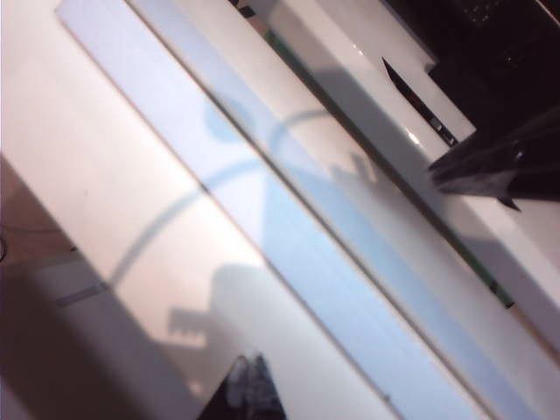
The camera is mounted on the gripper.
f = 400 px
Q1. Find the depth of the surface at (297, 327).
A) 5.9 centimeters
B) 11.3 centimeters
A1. B

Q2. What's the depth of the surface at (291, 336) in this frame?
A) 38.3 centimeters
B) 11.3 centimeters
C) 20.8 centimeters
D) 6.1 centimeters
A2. B

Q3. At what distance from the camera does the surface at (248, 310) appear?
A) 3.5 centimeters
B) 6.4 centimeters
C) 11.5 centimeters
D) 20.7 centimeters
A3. C

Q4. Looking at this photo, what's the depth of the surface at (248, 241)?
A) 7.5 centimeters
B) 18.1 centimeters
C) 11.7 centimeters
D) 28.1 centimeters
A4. C

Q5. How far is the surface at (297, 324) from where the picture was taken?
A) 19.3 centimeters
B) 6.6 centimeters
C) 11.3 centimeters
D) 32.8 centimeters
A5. C

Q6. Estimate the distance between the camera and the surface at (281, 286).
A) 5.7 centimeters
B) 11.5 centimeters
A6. B

